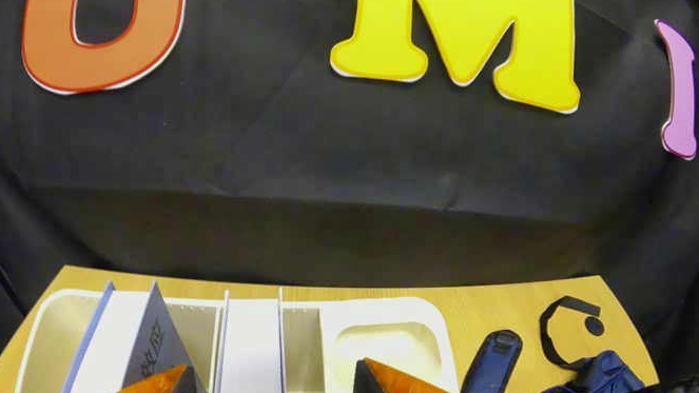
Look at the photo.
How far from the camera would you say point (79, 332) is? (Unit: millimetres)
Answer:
Estimated at 208 millimetres.
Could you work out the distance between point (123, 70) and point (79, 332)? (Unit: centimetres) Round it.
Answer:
I get 35 centimetres.
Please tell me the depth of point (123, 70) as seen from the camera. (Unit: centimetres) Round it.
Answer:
Depth: 32 centimetres.
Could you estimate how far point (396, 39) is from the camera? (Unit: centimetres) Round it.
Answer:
It's about 35 centimetres away.
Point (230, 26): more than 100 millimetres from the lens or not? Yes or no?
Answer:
yes
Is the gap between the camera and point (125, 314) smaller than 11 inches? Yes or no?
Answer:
yes
